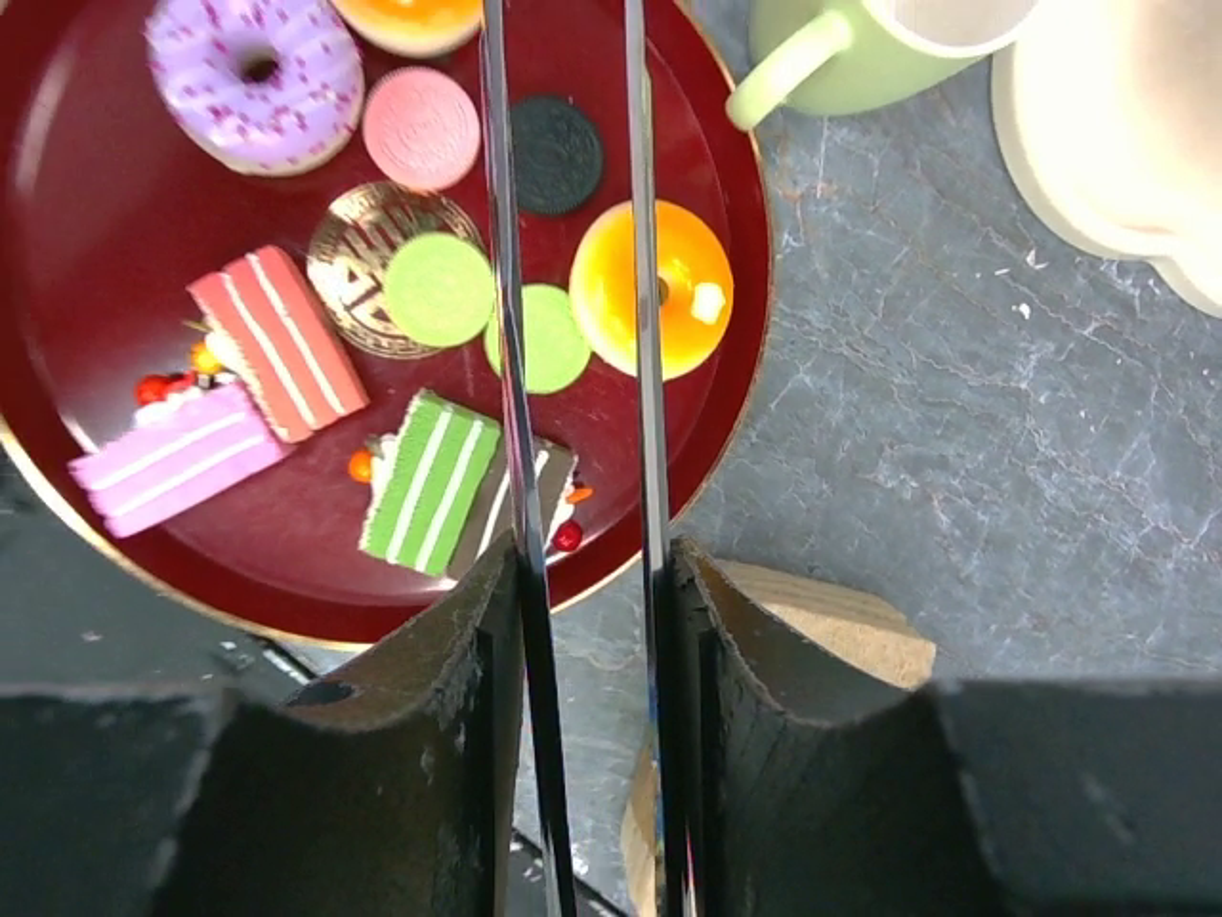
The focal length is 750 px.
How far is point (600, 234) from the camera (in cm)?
28.5
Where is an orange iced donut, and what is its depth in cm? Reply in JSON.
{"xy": [694, 266], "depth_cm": 29.5}
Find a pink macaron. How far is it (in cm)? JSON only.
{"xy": [422, 119], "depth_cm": 28.9}
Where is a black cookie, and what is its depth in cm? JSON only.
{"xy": [558, 148], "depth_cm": 29.5}
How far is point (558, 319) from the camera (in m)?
0.309
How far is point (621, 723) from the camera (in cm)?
35.4
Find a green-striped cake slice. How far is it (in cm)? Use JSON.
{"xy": [443, 447], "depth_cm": 28.8}
